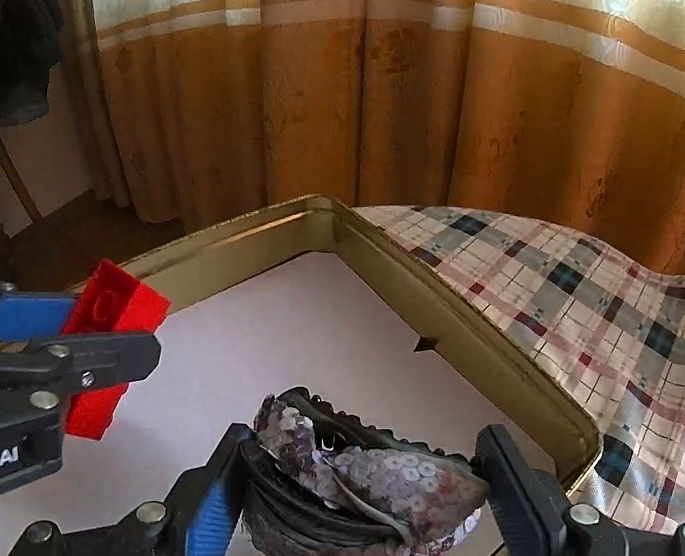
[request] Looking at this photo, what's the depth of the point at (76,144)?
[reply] 1360 mm
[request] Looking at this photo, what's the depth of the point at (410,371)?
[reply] 190 mm
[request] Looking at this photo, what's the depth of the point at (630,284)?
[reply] 246 mm
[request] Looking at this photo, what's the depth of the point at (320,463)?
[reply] 95 mm
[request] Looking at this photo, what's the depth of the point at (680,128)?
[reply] 339 mm
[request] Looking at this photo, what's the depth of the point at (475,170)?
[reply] 555 mm
